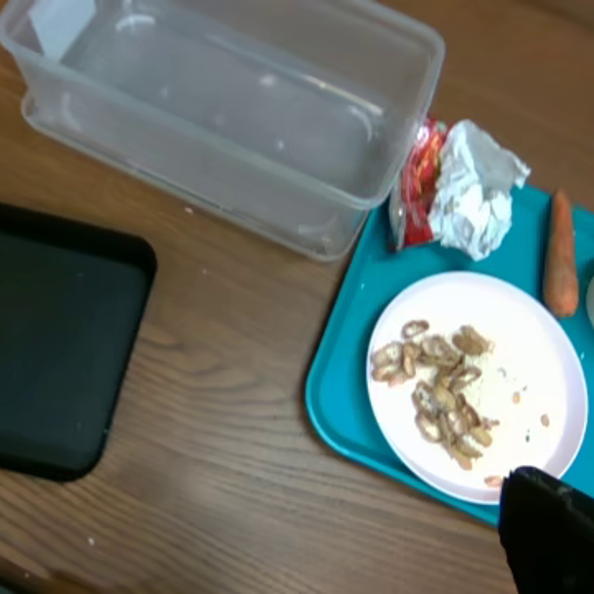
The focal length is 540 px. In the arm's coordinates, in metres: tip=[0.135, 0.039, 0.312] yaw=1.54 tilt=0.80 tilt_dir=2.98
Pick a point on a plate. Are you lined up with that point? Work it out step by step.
Plate: pixel (527, 393)
Going straight down, the gripper lands at: (182, 486)
Offset right in the picture ≈ 0.277 m
Offset up in the picture ≈ 0.076 m
Picture right, in the arm's axes = (cos(yaw), sin(yaw)) = (cos(1.54), sin(1.54)) = (0.031, 1.000)
Picture up, in the arm's axes = (-sin(yaw), cos(yaw)) = (-1.000, 0.031)
Move = offset right × picture right + offset up × picture up = 0.277 × (0.031, 1.000) + 0.076 × (-1.000, 0.031) = (-0.067, 0.279) m
Target = tip + move = (0.135, 0.039) + (-0.067, 0.279) = (0.068, 0.318) m
Distance to move = √((-0.067)² + 0.279²) = 0.287 m
Lined up (within 0.02 m)? 0.287 ≥ 0.02, so no
